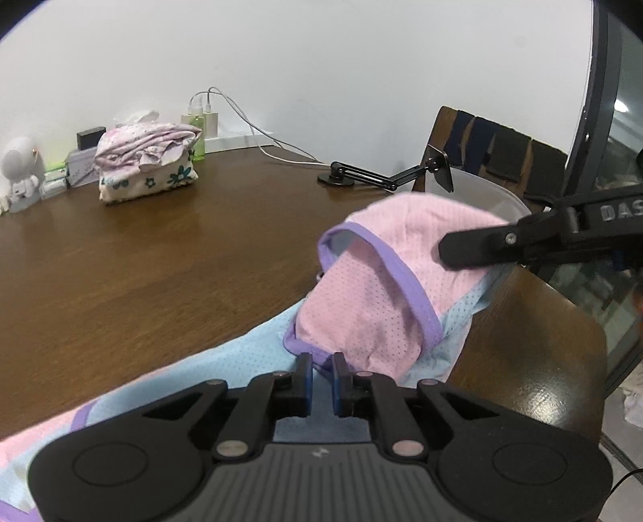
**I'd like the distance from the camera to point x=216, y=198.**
360 millimeters

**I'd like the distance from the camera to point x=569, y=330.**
242 millimeters

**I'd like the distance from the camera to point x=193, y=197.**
359 millimeters

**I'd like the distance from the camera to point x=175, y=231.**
286 millimeters

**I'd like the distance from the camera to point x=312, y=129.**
731 millimeters

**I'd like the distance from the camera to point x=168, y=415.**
71 millimeters

